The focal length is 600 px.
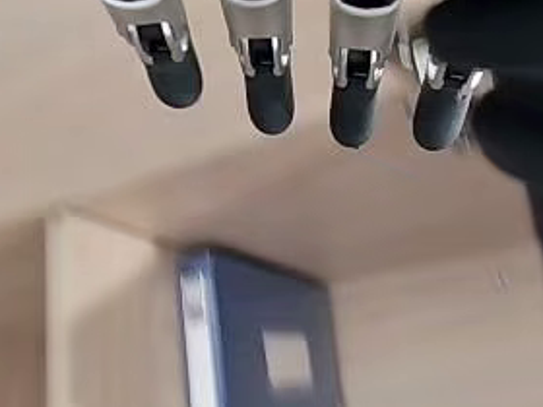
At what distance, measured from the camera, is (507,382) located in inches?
22.09

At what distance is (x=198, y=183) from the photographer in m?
0.388

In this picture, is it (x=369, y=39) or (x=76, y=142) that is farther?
(x=76, y=142)

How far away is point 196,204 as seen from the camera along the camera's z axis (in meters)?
0.417

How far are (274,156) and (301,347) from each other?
27.1 cm

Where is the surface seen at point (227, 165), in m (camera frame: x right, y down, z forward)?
(-0.025, -0.021, 0.368)

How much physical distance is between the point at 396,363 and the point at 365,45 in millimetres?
518

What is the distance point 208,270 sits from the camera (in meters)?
0.475

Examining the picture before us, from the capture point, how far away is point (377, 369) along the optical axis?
628 millimetres

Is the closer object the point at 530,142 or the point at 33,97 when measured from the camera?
the point at 530,142

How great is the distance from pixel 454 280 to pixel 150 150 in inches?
14.75

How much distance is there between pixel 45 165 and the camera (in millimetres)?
377

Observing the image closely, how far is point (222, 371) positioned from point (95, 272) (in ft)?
0.383

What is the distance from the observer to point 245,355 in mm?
478

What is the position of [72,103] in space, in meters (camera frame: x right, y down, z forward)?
(-0.103, -0.050, 0.334)

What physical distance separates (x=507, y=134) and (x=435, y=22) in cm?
1.5

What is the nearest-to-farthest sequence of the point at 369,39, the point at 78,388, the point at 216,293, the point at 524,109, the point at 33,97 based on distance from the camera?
the point at 524,109, the point at 369,39, the point at 33,97, the point at 78,388, the point at 216,293

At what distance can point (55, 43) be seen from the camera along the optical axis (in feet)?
0.990

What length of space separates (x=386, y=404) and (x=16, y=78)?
0.469m

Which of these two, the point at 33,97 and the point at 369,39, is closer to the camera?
the point at 369,39

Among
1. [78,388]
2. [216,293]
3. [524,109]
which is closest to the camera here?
[524,109]

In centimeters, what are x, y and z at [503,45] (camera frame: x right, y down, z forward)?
(2.3, -1.6, 6.2)

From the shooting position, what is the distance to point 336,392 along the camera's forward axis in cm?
61.9
